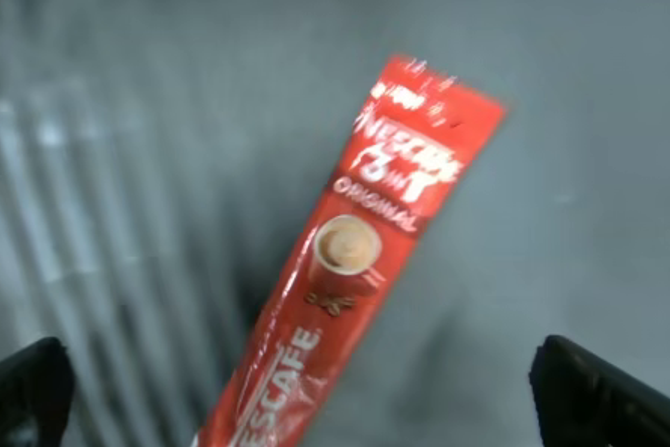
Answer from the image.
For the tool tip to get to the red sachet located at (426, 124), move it 1.4 in right, 1.1 in up and 2.4 in forward.
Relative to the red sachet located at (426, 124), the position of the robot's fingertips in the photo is lower.
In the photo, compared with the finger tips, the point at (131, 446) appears lower.
